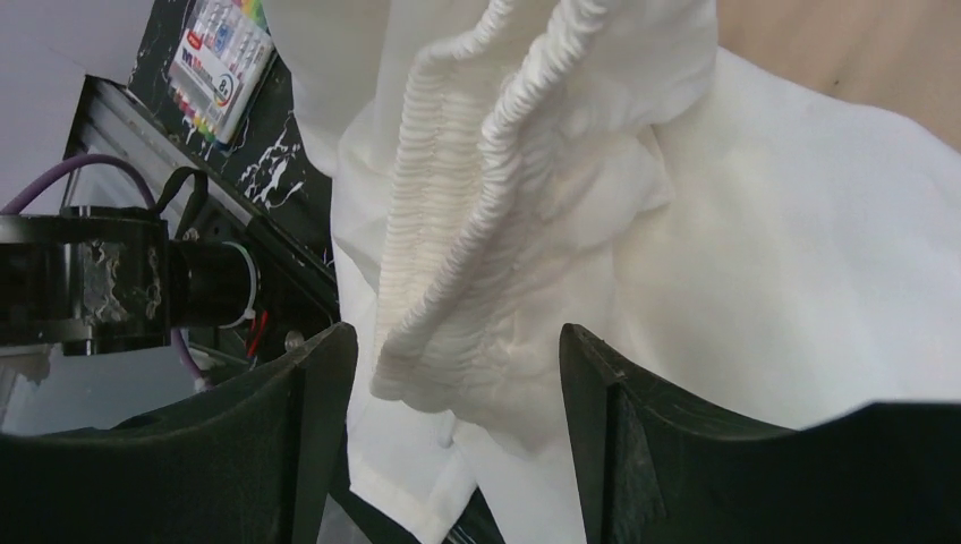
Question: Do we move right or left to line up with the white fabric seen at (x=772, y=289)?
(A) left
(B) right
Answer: (B)

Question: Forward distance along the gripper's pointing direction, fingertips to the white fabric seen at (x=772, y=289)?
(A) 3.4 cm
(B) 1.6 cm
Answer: (B)

